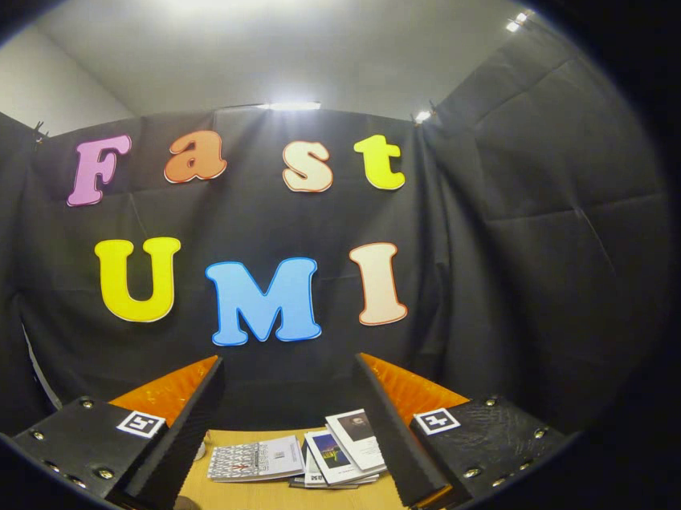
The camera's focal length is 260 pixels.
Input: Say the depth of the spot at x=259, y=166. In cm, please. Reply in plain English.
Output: The distance from the camera to the spot at x=259, y=166 is 81.1 cm.
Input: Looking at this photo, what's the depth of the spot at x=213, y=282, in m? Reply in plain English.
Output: From where the picture was taken, the spot at x=213, y=282 is about 0.719 m away.
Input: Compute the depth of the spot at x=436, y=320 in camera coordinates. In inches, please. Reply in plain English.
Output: The range from the camera to the spot at x=436, y=320 is 33.6 in.
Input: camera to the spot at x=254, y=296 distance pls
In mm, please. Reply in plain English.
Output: The spot at x=254, y=296 lies at roughly 746 mm from the camera.
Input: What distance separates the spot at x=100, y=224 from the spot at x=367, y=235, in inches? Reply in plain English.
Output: As the crow flies, the spot at x=100, y=224 to the spot at x=367, y=235 is 36.8 in.
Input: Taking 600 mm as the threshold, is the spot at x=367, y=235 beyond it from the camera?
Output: yes
